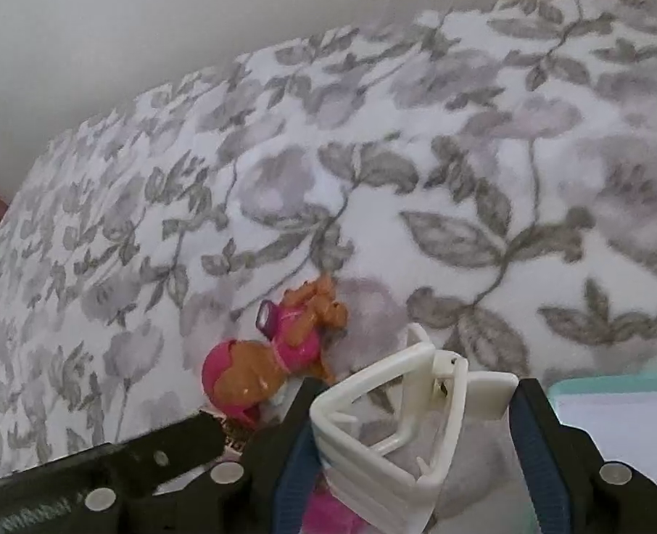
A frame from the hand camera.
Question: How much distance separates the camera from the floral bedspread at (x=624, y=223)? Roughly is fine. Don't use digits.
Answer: seventeen centimetres

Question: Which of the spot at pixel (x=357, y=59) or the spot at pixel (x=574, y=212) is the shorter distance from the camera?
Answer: the spot at pixel (x=574, y=212)

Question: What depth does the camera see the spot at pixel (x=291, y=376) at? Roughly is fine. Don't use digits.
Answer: twenty-one centimetres

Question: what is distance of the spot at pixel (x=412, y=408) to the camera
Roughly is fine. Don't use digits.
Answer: twelve centimetres

